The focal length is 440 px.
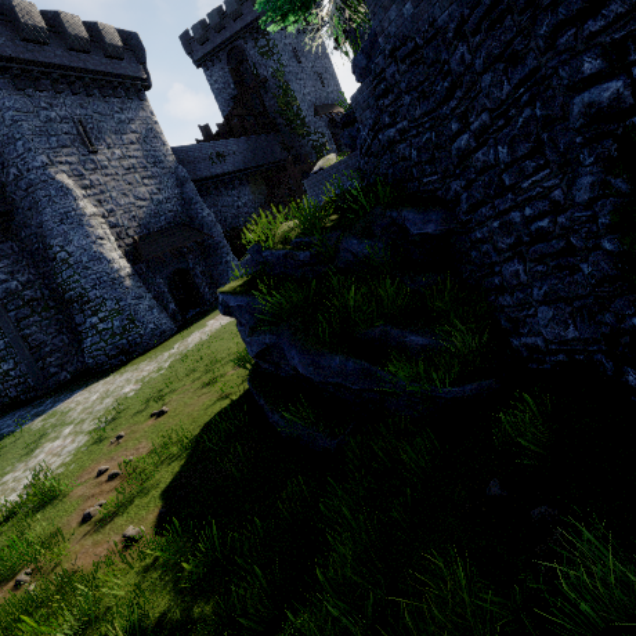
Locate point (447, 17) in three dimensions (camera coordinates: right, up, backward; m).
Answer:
(1.85, 4.32, -5.73)

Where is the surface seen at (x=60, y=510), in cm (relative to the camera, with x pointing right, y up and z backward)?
(-535, -396, -1051)

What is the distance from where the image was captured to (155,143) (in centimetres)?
2780

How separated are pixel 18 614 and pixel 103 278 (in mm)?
16910

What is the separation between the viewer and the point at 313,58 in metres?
44.7

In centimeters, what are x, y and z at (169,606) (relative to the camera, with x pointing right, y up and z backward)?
(-189, -372, -652)

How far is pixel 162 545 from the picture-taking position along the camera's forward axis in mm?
7805

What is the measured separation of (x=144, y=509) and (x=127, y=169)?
21515 mm

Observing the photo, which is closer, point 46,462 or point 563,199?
point 563,199

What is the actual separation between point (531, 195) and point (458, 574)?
4.01 meters

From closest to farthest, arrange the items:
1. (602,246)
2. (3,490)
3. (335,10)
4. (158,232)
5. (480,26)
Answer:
1. (602,246)
2. (480,26)
3. (335,10)
4. (3,490)
5. (158,232)

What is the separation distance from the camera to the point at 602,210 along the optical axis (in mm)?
4001

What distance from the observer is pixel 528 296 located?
546cm

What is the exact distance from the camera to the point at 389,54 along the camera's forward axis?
7.70m

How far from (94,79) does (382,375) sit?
25.9 meters

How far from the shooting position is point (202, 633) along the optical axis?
5861 mm

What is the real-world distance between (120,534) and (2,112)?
20.3 metres

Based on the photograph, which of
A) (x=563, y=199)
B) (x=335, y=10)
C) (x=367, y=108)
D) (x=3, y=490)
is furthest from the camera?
(x=3, y=490)

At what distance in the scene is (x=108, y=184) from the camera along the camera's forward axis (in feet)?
78.4

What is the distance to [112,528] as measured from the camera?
892 centimetres

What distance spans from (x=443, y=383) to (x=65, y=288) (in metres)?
21.2

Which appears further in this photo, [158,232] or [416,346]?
[158,232]

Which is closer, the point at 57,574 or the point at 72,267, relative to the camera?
the point at 57,574
